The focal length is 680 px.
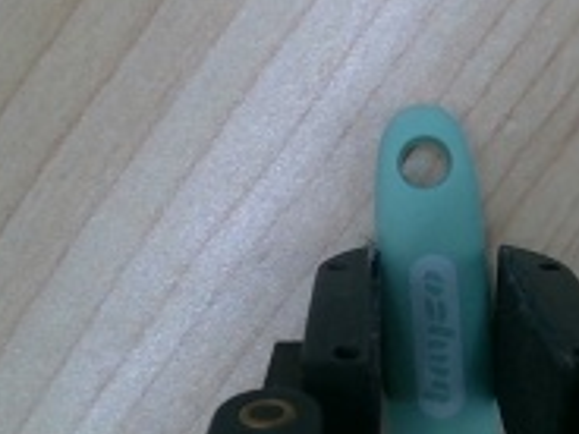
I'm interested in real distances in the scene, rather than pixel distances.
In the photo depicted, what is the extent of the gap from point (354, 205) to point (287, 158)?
0.041 feet

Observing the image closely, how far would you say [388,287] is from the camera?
0.287 feet

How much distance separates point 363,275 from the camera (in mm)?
83

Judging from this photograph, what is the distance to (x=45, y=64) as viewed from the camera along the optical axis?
0.366 feet

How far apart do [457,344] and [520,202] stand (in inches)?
1.13

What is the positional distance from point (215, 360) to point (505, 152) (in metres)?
0.055

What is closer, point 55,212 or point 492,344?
point 492,344

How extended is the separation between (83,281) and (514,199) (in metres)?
0.068

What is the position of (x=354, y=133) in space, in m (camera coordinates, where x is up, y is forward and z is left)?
(0.013, 0.105, -0.010)

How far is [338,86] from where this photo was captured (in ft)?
0.347

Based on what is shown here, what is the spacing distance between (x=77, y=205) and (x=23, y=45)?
0.085 feet

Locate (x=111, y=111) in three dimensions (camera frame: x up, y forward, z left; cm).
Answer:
(1.6, 11.0, 2.7)

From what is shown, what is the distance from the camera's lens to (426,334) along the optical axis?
0.085 m

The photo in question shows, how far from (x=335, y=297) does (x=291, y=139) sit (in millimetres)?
34

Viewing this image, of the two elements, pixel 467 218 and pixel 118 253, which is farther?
pixel 118 253

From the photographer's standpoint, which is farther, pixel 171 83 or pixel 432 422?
pixel 171 83

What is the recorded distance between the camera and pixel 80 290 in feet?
0.363

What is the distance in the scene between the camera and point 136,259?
110 mm

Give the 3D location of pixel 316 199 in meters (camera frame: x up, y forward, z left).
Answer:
(0.003, 0.106, -0.004)

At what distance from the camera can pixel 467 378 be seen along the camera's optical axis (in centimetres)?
8.5

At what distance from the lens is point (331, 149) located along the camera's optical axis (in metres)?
0.106
